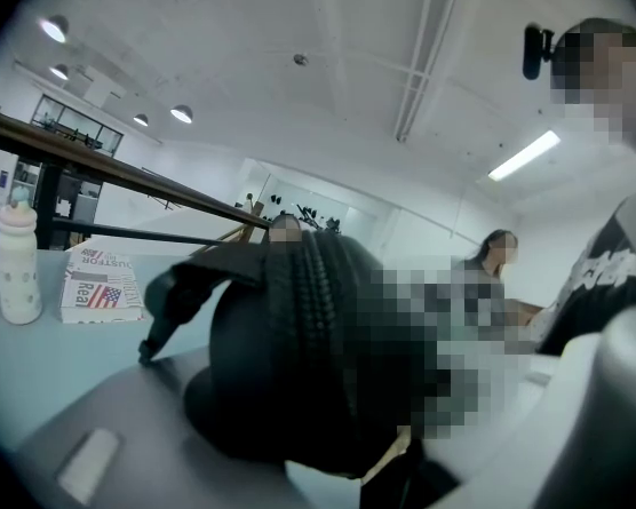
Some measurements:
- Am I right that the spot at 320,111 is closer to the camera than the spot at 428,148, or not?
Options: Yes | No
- No
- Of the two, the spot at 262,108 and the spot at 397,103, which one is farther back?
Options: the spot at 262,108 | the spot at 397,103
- the spot at 262,108
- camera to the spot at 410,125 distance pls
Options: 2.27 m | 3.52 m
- 2.27 m
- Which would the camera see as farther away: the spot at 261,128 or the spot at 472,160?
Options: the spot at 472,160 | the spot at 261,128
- the spot at 261,128
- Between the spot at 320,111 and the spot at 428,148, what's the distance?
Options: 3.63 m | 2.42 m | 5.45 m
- 2.42 m
